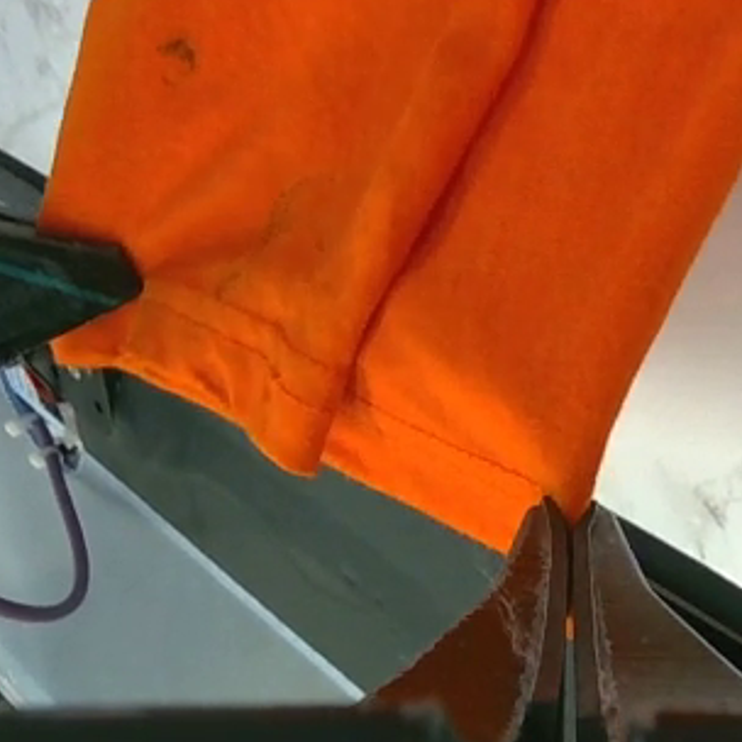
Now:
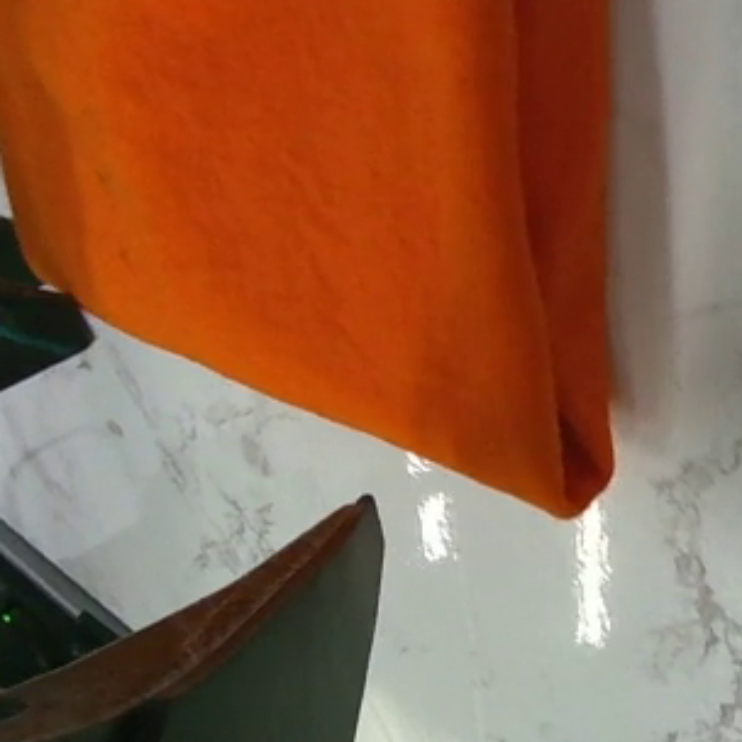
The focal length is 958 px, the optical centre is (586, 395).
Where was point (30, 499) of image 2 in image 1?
[10, 60]
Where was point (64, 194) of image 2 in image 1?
moved
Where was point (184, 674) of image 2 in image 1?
on the gripper
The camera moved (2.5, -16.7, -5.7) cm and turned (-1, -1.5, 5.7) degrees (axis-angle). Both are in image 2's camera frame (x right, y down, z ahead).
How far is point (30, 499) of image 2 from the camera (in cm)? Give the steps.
In image 1: (10, 60)
Lens distortion: too large to triangulate
Estimated depth ≈ 44.1 cm
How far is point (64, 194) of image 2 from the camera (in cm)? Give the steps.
In image 1: it moved, so can't triangulate
Estimated depth ≈ 19.1 cm
